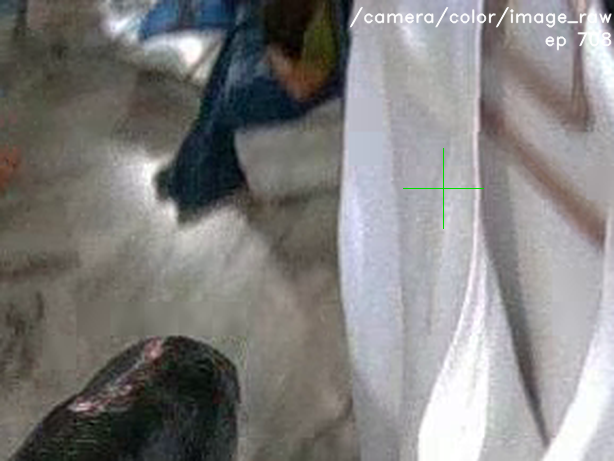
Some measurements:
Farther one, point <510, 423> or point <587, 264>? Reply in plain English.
Farther: point <510, 423>

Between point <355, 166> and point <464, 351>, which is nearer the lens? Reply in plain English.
It looks like point <464, 351> is nearer.

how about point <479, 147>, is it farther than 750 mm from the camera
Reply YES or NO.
NO

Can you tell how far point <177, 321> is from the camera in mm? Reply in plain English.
It's roughly 1480 mm from the lens.

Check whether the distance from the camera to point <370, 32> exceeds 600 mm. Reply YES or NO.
NO

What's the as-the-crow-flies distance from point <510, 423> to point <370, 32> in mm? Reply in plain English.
roughly 196 mm

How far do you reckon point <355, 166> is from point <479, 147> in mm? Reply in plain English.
I get 164 mm.

